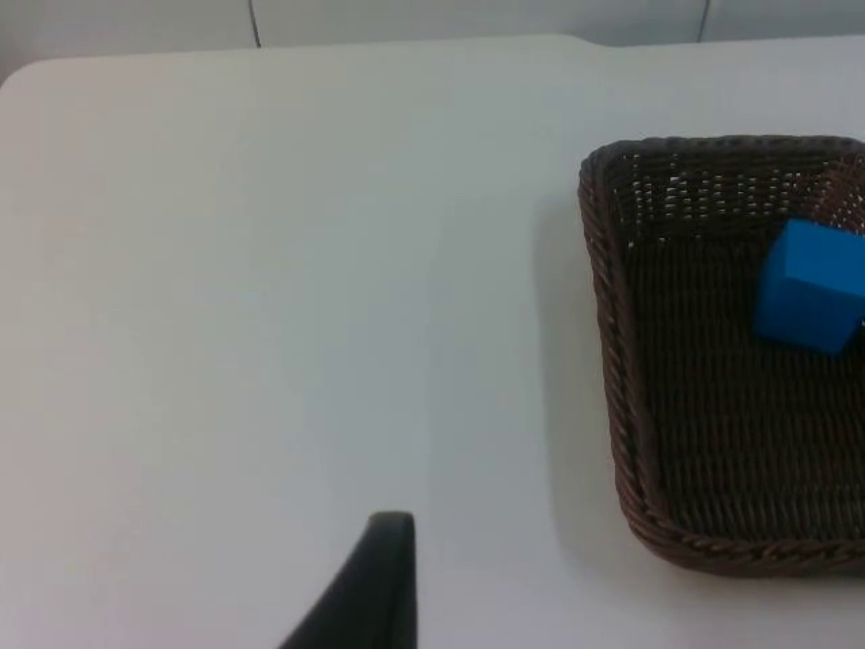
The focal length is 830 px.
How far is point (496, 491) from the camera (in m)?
0.449
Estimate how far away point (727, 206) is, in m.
0.552
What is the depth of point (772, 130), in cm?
65.7
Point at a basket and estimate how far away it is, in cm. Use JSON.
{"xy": [737, 429], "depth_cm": 46.1}
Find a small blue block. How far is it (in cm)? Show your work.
Location: (812, 284)
Opposite edges: (800, 346), (831, 228)
Span in the image = sqrt((831 - 800)^2 + (346 - 228)^2) = 122 px
True span ≈ 6.9 cm
Distance = focal length * true span / span in the image = 830 * 6.9 / 122 = 46.9 cm
